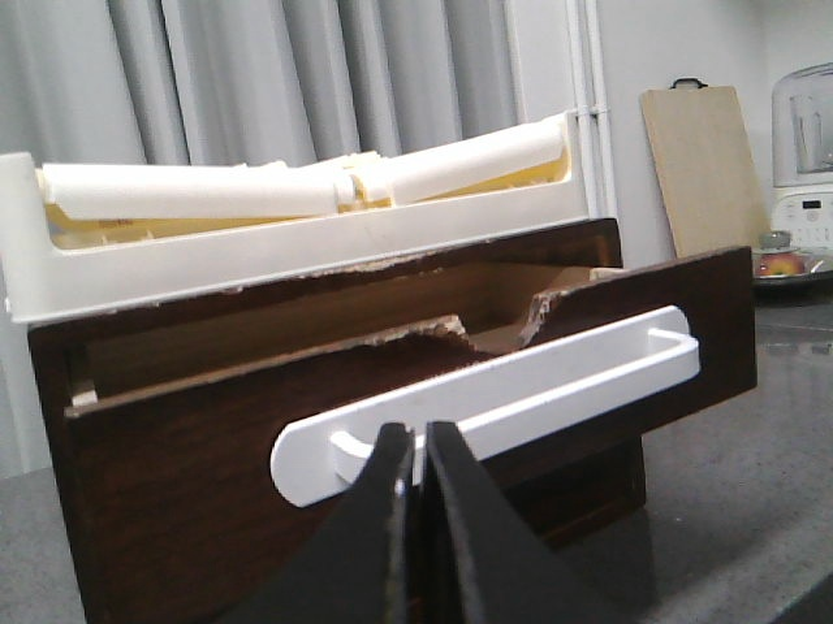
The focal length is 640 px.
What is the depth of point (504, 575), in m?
0.069
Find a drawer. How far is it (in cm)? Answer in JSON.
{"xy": [169, 399], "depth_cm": 20.3}
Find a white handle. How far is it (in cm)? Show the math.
Position in the image: (475, 399)
Opposite edges: (272, 475), (697, 344)
Apparent span = √((697 − 272)² + (475 − 344)²) = 445 px
Real span ≈ 18.0 cm
Depth = focal length × real span / apparent span = 640 × 18.0 / 445 = 25.9 cm
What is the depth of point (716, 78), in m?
1.326
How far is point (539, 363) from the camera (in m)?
0.267
